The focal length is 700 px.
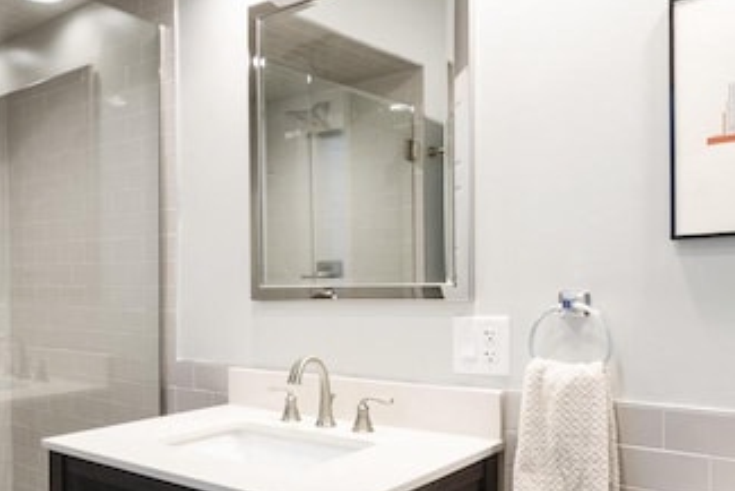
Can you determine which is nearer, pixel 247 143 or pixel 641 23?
pixel 641 23

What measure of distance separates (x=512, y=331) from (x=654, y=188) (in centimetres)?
39

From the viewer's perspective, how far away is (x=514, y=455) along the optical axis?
1465 millimetres

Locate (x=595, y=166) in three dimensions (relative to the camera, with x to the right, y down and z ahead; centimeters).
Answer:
(44, -15, 145)

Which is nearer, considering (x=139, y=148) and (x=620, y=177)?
(x=620, y=177)

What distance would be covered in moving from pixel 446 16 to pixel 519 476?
1006 mm

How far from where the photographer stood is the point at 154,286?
7.20 ft

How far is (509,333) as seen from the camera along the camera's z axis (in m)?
1.53

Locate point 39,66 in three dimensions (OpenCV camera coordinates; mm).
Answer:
(-1033, -557, 2189)

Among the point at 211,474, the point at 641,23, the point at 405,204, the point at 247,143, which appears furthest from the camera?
the point at 247,143

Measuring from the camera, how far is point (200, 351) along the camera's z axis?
208 centimetres

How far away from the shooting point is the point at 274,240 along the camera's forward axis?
1916 mm

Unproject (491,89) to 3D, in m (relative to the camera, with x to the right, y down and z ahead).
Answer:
(0.26, -0.33, 1.59)

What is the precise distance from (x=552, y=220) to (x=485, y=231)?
15 centimetres

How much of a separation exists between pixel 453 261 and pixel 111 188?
4.00ft

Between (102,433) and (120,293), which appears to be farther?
(120,293)

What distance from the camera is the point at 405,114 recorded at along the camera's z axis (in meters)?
1.69

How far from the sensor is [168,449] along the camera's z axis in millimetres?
1414

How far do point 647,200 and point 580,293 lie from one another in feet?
0.70

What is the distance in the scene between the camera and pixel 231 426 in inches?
65.4

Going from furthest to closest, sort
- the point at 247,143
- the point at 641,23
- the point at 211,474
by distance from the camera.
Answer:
1. the point at 247,143
2. the point at 641,23
3. the point at 211,474

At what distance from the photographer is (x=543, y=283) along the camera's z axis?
1.50 meters

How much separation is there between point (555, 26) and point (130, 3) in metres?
1.49
